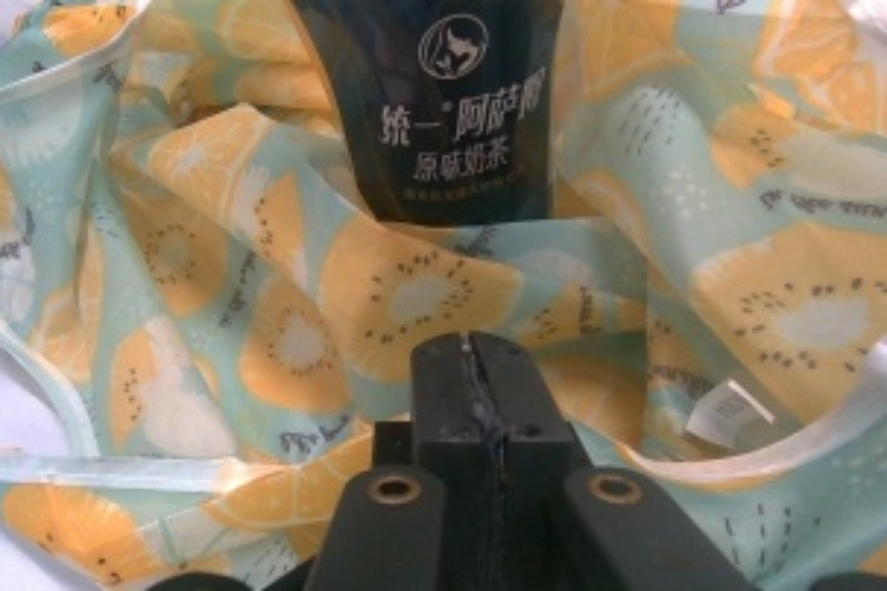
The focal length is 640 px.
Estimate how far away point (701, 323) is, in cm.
13.6
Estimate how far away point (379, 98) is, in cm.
12.3
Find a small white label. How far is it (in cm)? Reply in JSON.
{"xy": [724, 411], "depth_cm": 12.9}
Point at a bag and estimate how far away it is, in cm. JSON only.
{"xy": [759, 299], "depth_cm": 12.2}
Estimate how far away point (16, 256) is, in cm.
19.6
